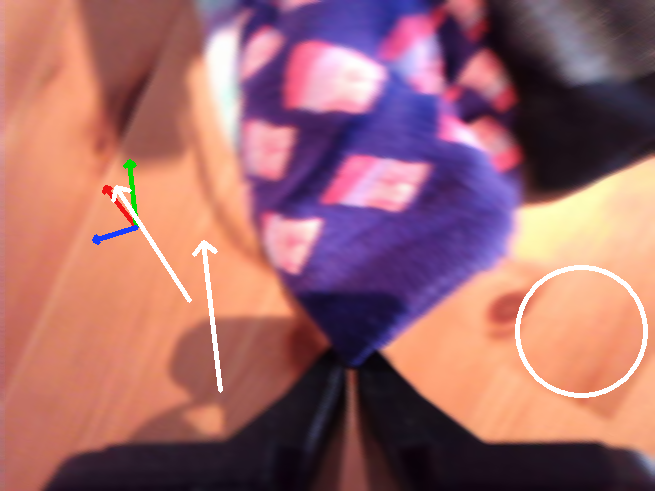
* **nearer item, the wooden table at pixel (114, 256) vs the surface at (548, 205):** surface at (548, 205)
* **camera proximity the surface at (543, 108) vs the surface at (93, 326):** surface at (543, 108)
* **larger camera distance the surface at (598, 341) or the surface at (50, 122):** surface at (50, 122)
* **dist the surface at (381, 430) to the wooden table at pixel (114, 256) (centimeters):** 17
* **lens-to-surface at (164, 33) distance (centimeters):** 20
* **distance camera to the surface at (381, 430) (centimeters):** 9
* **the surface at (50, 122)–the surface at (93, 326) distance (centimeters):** 10
